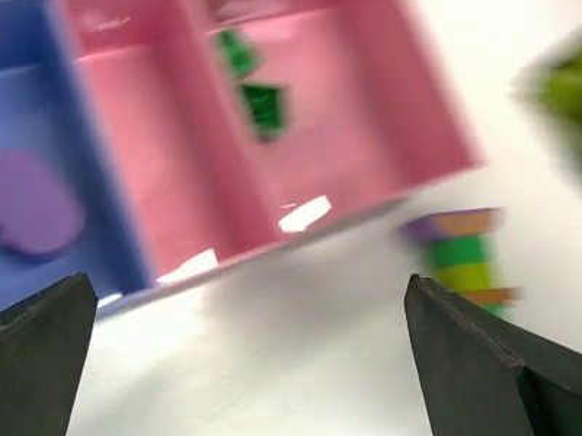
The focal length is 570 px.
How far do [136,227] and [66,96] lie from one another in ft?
0.337

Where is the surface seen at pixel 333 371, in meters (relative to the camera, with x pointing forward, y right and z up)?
(0.378, 0.028, -0.101)

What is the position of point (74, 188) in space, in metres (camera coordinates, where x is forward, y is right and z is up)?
(0.337, -0.130, 0.018)

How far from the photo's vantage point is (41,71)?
346 mm

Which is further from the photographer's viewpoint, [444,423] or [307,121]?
[307,121]

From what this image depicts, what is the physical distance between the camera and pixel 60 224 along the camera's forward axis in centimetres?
29.7

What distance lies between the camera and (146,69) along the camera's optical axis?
374 millimetres

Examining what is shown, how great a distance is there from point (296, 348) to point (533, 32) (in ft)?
1.233

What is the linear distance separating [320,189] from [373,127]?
2.76 inches

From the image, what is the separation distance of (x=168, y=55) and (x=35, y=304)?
0.932 ft

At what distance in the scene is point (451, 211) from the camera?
447mm

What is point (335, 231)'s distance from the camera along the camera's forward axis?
0.402 metres

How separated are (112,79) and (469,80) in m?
0.294

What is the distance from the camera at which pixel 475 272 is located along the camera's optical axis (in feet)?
1.322

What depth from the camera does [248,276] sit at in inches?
14.58

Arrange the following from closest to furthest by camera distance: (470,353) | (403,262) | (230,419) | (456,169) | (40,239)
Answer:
(470,353) → (40,239) → (230,419) → (456,169) → (403,262)

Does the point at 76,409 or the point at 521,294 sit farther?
the point at 521,294

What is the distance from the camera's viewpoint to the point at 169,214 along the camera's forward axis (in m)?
0.357

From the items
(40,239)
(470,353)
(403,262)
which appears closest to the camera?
(470,353)

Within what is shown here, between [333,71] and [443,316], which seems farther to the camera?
[333,71]

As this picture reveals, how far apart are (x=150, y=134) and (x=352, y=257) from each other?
16.2 cm

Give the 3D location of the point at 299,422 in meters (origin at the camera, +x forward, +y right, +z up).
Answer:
(0.361, 0.005, -0.130)

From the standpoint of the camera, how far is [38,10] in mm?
296
